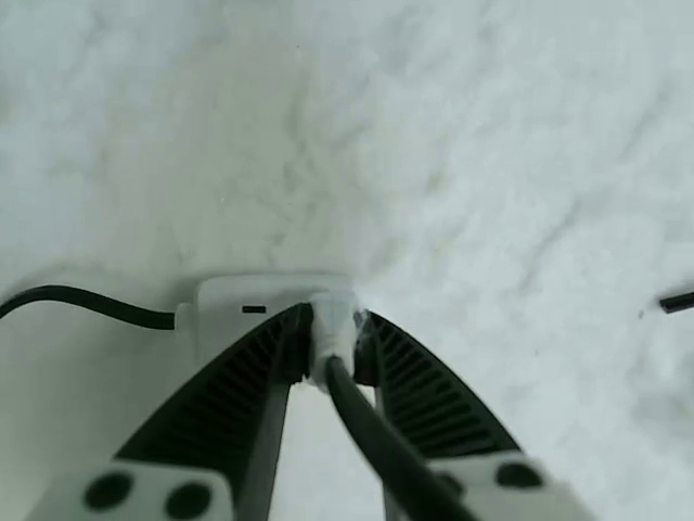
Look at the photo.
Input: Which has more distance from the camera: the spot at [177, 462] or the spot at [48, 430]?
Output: spot at [48, 430]
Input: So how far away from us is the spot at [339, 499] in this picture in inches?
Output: 6.4
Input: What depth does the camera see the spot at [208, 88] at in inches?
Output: 6.5
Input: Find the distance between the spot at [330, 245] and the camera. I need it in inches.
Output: 6.4
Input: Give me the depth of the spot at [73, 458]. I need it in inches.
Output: 6.5
